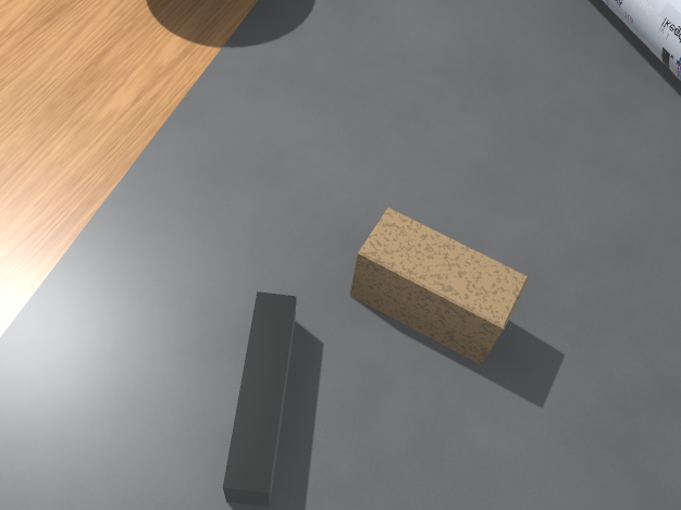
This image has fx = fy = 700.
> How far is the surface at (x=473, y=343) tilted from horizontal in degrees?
90
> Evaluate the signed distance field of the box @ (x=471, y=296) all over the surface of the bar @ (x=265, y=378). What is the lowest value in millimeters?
25
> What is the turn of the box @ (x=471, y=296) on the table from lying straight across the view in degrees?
29
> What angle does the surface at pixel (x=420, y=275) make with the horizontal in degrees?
1
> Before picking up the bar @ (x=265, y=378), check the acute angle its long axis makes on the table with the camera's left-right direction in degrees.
85
